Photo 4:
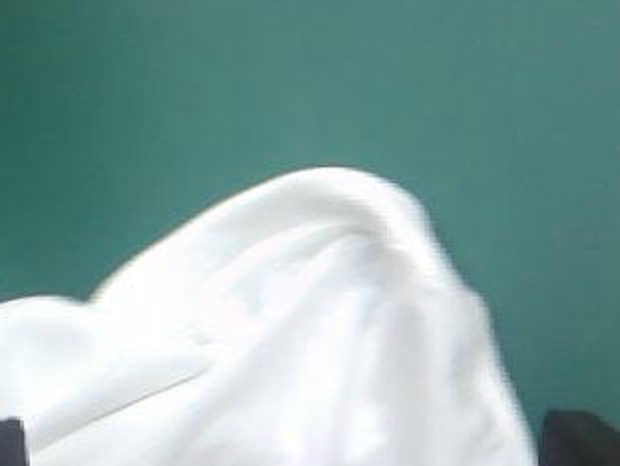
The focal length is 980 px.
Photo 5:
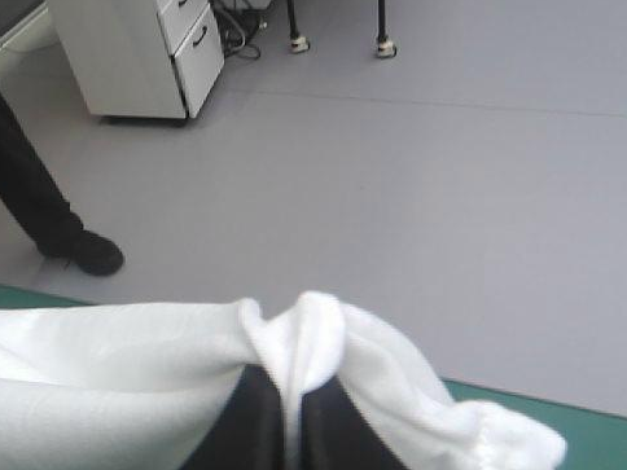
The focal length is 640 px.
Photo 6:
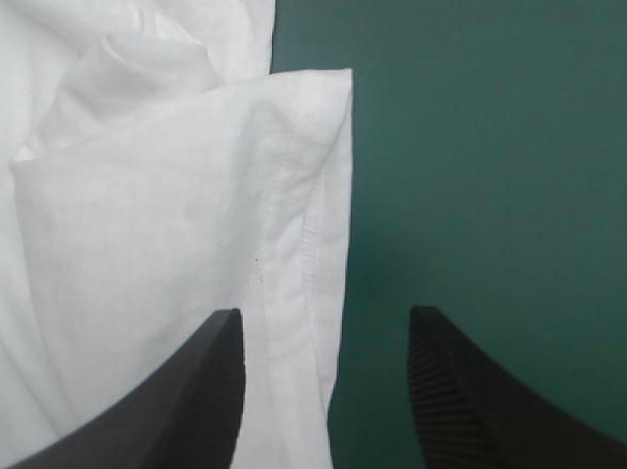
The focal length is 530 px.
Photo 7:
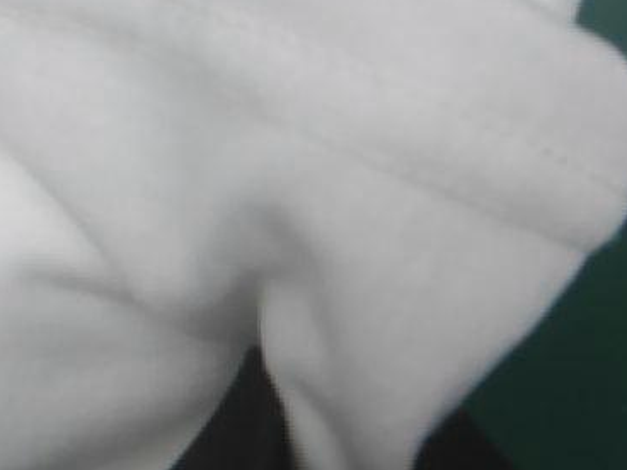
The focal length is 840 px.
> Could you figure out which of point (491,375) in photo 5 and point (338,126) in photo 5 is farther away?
point (338,126) in photo 5
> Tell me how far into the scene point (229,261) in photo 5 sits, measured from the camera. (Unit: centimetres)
approximately 163.2 cm
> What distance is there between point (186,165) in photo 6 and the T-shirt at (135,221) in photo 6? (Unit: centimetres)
approximately 3.0 cm
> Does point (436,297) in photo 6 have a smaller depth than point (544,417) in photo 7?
nope
